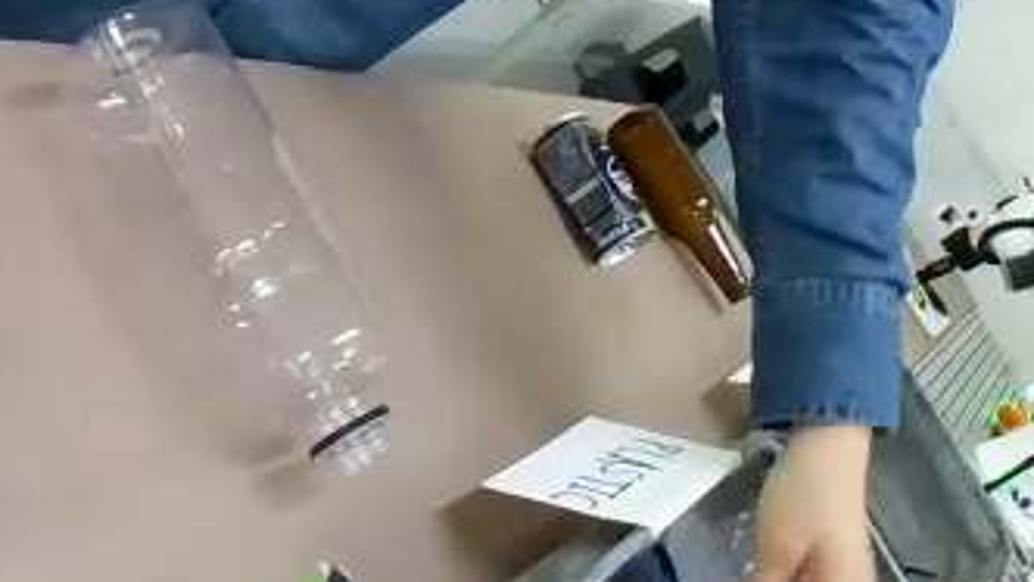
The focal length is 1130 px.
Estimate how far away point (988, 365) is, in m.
2.536
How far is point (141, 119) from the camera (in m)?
0.545
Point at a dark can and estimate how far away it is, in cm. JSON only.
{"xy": [577, 163], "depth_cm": 84.6}
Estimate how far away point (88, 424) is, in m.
0.429
